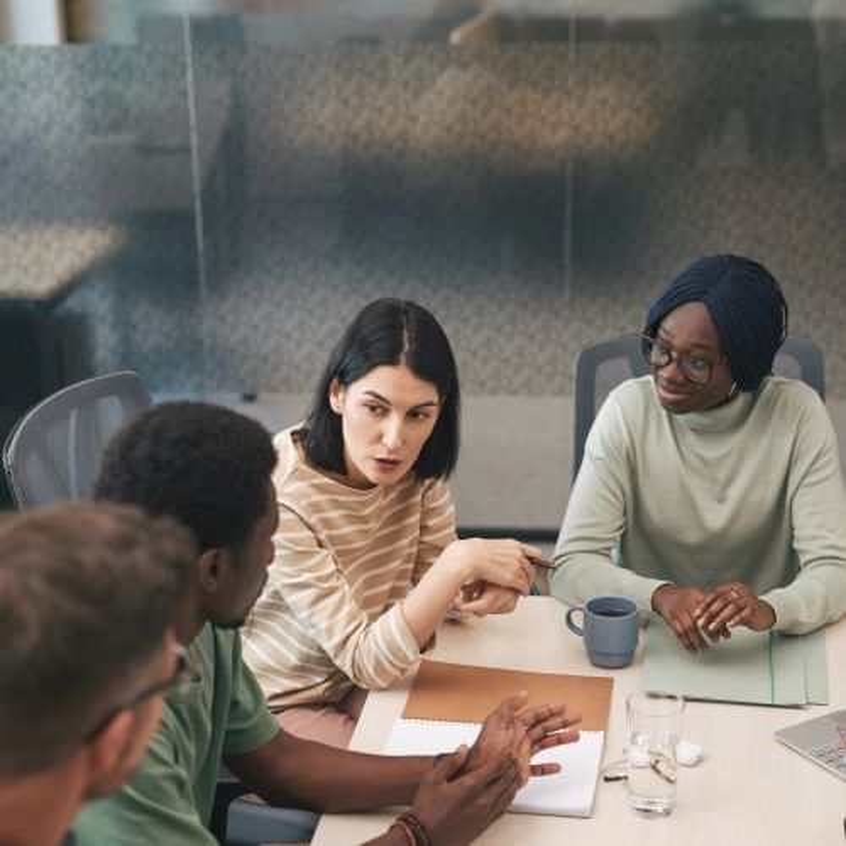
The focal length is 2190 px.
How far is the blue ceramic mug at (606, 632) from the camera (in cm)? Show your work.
Opposite edges: (566, 625), (639, 625)
True size ≈ 8.5 cm
Apparent size = 639 − 566 = 73 px
Depth = focal length × true size ÷ apparent size = 2190 × 8.5 ÷ 73 = 255.0 cm
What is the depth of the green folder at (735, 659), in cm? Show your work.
Opposite edges: (642, 659), (827, 670)
True size ≈ 21.6 cm
Apparent size = √((827 − 642)² + (670 − 659)²) = 185 px
Depth = focal length × true size ÷ apparent size = 2190 × 21.6 ÷ 185 = 255.7 cm
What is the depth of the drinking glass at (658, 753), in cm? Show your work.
Opposite edges: (654, 691), (653, 815)
True size ≈ 13.1 cm
Apparent size = √((654 − 653)² + (815 − 691)²) = 124 px
Depth = focal length × true size ÷ apparent size = 2190 × 13.1 ÷ 124 = 231.4 cm
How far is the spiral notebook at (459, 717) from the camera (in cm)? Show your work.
Opposite edges: (391, 729), (603, 750)
True size ≈ 23.9 cm
Apparent size = √((603 − 391)² + (750 − 729)²) = 213 px
Depth = focal length × true size ÷ apparent size = 2190 × 23.9 ÷ 213 = 245.7 cm
